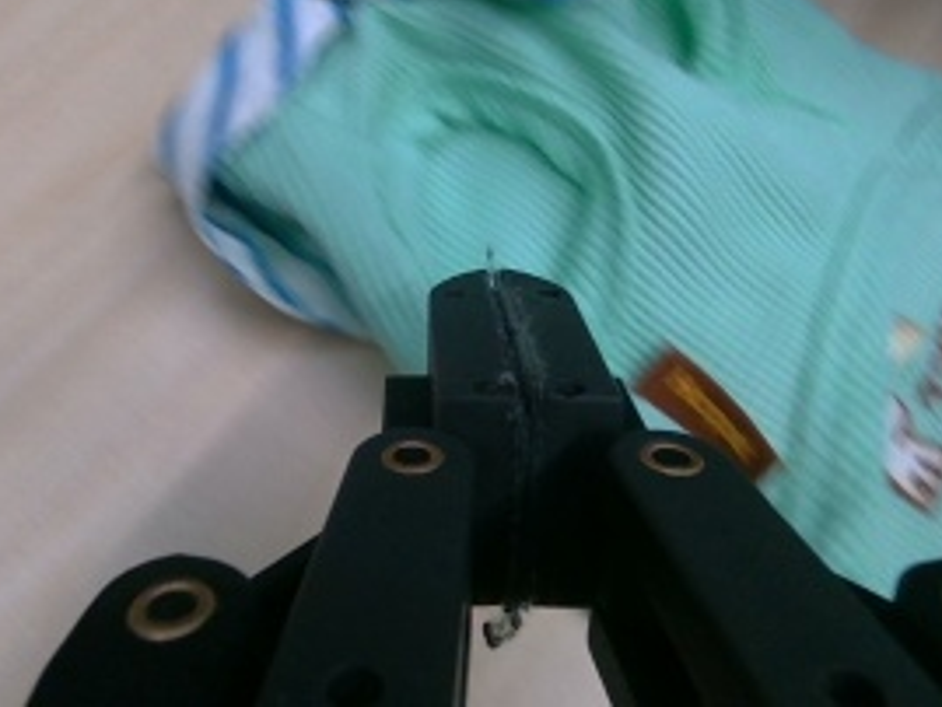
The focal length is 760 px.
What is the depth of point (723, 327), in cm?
15.6
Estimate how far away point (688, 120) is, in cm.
16.3
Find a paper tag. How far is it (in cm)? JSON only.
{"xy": [681, 390], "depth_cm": 14.6}
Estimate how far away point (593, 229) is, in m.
0.159
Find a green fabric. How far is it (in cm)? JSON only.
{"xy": [796, 208], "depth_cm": 16.9}
